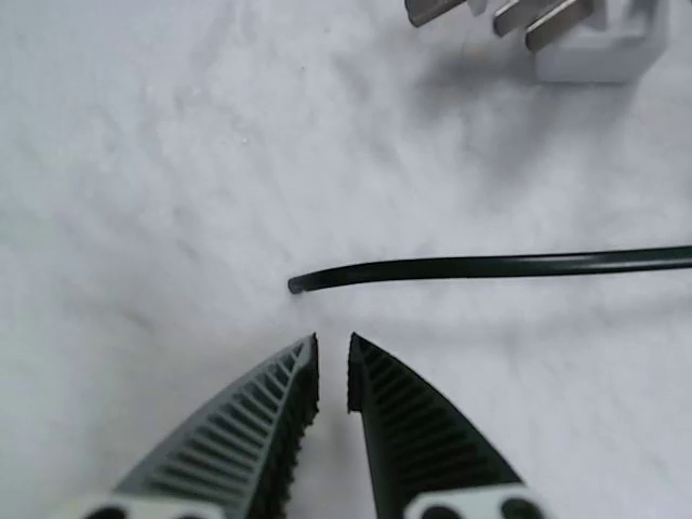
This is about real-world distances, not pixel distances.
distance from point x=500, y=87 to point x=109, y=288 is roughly five inches
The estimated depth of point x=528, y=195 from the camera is five inches.
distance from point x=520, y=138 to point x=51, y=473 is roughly six inches
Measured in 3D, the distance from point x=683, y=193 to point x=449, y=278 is two inches.
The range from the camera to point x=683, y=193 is five inches.
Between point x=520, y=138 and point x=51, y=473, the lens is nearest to point x=520, y=138.
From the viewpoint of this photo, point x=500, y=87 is five inches away.
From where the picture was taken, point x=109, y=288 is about six inches away.
